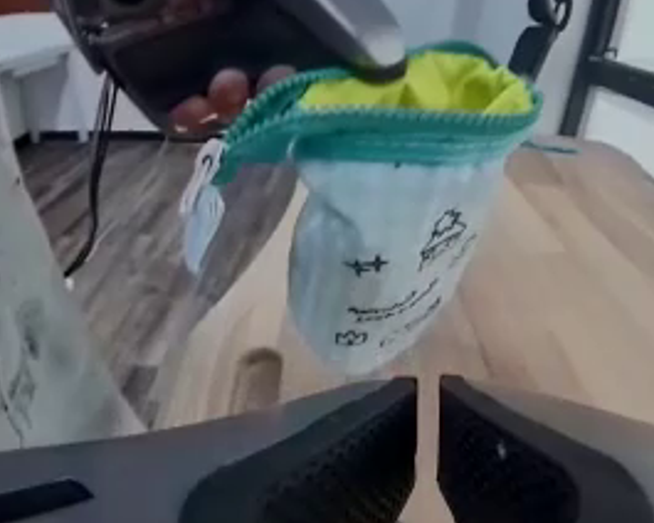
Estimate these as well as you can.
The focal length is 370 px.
- Which of point (534, 504) and point (188, 18) is the camera farther from? Tell me briefly.
- Probably point (188, 18).
- pencil pouch visible?
- yes
- Depth of point (173, 82) from the viewer? Tell me briefly.
- About 15.5 centimeters from the camera.
